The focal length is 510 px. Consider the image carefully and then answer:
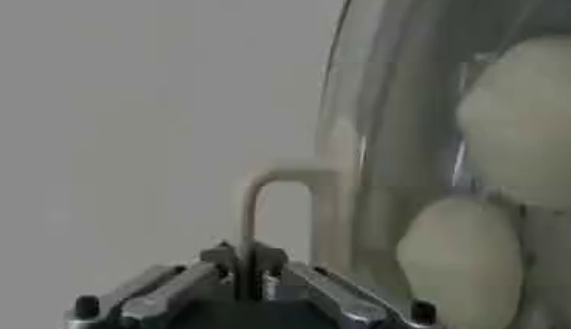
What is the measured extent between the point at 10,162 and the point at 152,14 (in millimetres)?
205

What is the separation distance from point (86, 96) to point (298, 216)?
0.244m

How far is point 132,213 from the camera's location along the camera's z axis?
50.5 cm

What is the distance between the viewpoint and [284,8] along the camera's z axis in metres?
0.500

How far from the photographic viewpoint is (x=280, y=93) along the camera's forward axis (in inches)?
20.12

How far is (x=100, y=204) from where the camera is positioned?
1.640ft

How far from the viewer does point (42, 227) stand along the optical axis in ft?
1.619

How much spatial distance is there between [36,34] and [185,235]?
0.811 feet

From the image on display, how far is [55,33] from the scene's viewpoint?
465 mm

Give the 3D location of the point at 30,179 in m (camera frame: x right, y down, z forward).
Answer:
(-0.256, 0.016, 0.486)

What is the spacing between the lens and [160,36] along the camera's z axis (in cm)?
48.2

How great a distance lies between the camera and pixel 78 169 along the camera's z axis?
0.492 meters

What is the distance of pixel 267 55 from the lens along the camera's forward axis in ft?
1.654

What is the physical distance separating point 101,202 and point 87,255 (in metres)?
0.056

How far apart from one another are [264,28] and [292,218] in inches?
7.56

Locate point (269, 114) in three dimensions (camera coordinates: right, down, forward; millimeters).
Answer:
(-18, -51, 512)

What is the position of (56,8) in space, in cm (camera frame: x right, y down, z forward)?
(-22.2, -15.1, 46.2)

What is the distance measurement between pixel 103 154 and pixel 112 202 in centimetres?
4.9
